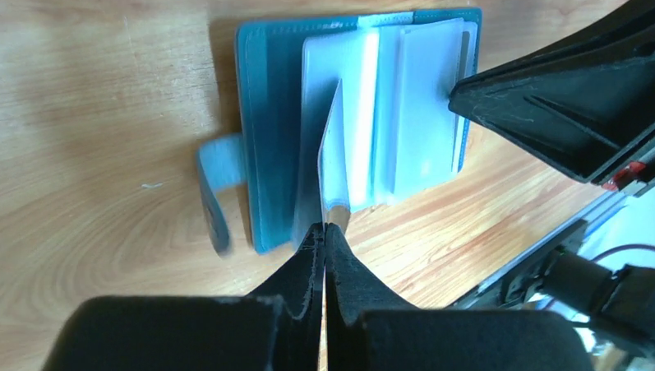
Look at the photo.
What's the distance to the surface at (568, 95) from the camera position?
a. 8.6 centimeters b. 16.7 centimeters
b
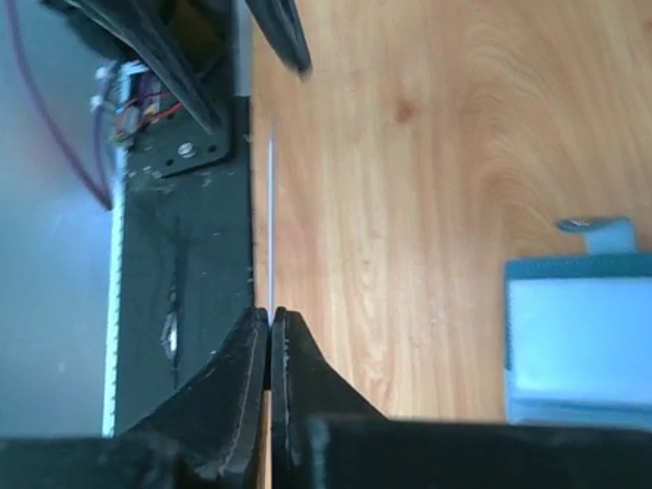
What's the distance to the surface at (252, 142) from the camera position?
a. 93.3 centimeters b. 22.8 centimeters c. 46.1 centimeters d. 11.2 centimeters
c
